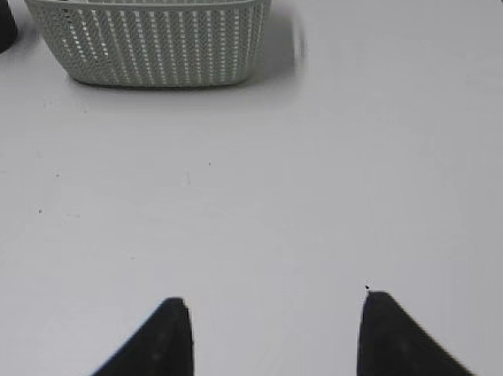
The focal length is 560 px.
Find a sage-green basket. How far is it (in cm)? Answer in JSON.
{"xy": [151, 25], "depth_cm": 44.7}
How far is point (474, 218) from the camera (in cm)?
42.6
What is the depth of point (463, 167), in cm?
45.8
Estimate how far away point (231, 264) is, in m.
0.395
